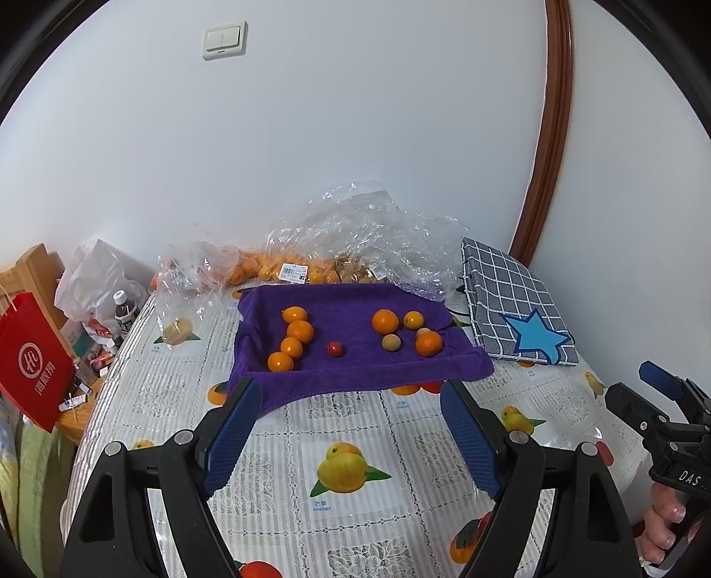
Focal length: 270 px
Between the label at x=294, y=271 and the oranges at x=262, y=271, what's the distance?
Estimated: 7 cm.
Let me know whether the oranges at x=262, y=271 is farther from the camera than 120 cm.
no
What's the depth of the label at x=294, y=271 in this frame?
It's about 55 cm away.
Can you tell how far the spot at pixel x=334, y=157 is from the camera?
The camera is 51 cm from the spot at pixel x=334, y=157.
Compute the depth of the spot at pixel x=360, y=443 in camera coordinates.
About 29 cm from the camera.
Is the spot at pixel x=452, y=192 set back farther from the camera than the spot at pixel x=422, y=126?
yes
From the viewpoint of this shot, is the spot at pixel x=512, y=463 under 4 cm away?
no
I'd like the distance from the camera to the spot at pixel x=579, y=308.
It's about 52 cm away.
